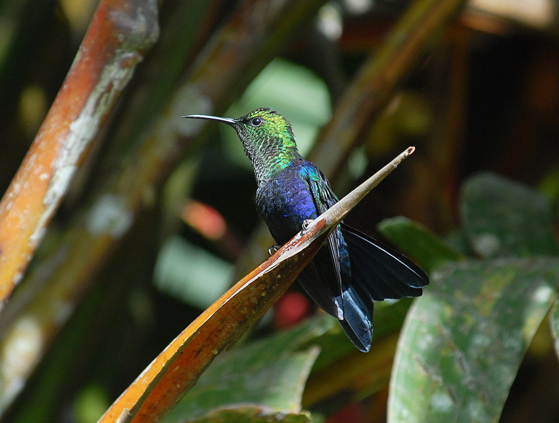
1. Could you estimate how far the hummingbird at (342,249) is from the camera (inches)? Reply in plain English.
The hummingbird at (342,249) is at a depth of 12.2 in.
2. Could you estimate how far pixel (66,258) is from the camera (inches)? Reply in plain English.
Pixel (66,258) is at a depth of 16.6 in.
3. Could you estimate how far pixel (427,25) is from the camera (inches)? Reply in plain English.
Pixel (427,25) is at a depth of 17.7 in.
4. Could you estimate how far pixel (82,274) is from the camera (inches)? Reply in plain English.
Pixel (82,274) is at a depth of 16.3 in.
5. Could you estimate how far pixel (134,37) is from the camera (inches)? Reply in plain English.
Pixel (134,37) is at a depth of 12.6 in.
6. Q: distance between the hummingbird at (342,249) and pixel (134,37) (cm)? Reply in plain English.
The segment joining the hummingbird at (342,249) and pixel (134,37) has a length of 10.2 cm.
